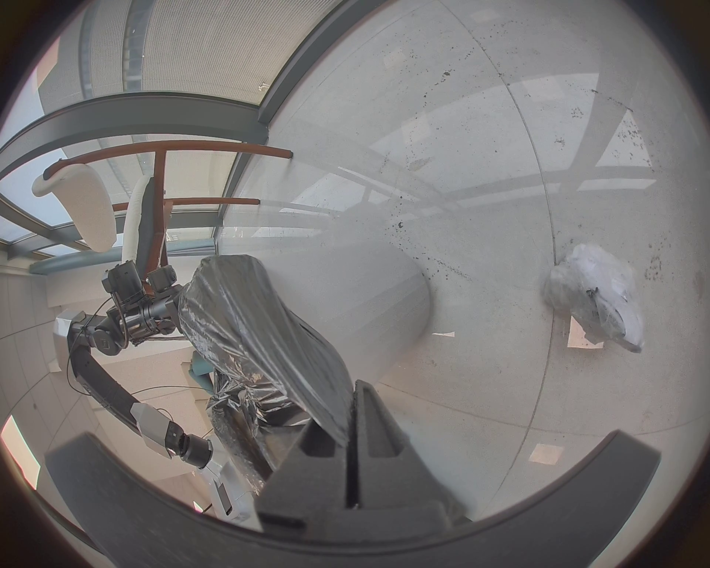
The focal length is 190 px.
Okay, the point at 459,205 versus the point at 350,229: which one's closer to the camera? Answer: The point at 459,205 sits closer.
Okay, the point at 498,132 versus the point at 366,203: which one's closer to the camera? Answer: The point at 498,132 sits closer.
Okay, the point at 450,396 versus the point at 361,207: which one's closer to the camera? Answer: The point at 450,396 sits closer.
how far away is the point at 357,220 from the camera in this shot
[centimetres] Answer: I'd say 36.6 cm.
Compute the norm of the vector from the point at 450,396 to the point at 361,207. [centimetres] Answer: 37.3 cm
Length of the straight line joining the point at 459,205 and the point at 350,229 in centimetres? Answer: I get 21.3 cm.
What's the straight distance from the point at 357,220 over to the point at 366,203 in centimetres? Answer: Just about 3.8 cm.
